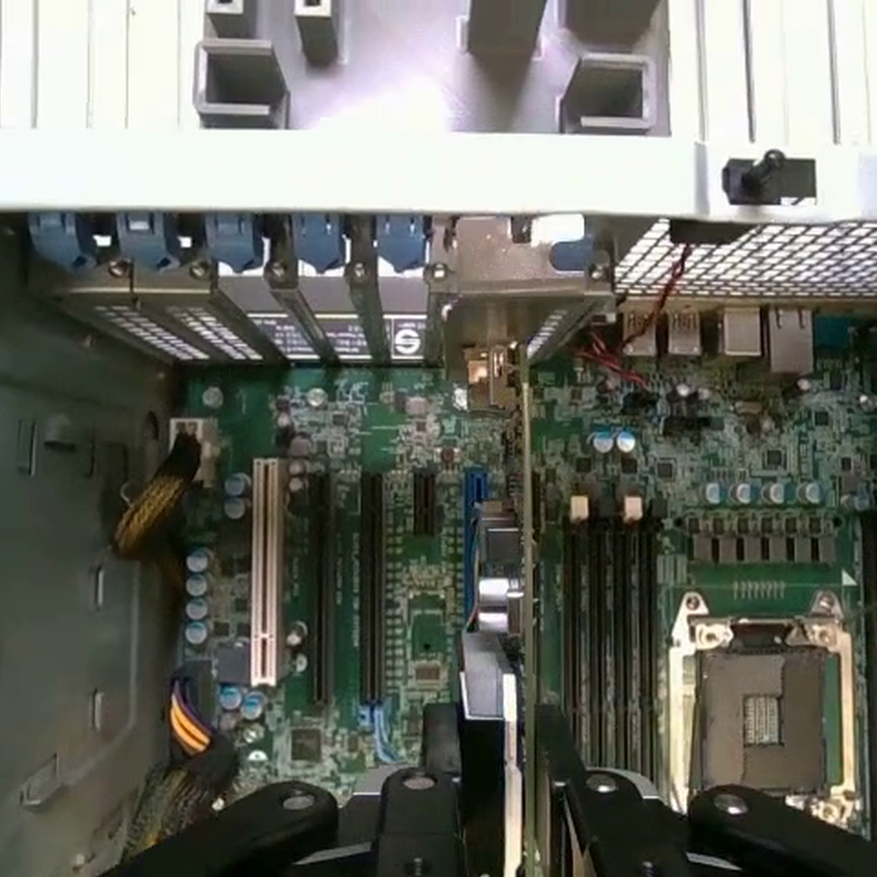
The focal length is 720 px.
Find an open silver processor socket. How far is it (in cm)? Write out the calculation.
Position in the image: (764, 705)
Opposite edges: (669, 708), (852, 708)
Size in pixels = 852 - 669 = 183 px
Physical size: about 7.6 cm
Depth = focal length * physical size / size in pixels = 720 * 7.6 / 183 = 29.9 cm
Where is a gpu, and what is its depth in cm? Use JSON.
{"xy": [491, 678], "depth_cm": 12.8}
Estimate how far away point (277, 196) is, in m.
0.141
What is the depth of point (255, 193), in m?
0.141
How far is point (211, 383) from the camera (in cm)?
29.2
